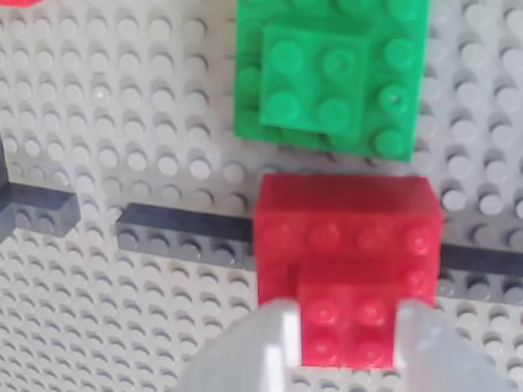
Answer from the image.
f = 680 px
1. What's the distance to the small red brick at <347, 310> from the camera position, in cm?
11.6 centimetres
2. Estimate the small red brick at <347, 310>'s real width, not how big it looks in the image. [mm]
34 millimetres
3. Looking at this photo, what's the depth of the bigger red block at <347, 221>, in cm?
12.0 centimetres
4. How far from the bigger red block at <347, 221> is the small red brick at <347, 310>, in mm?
16 millimetres
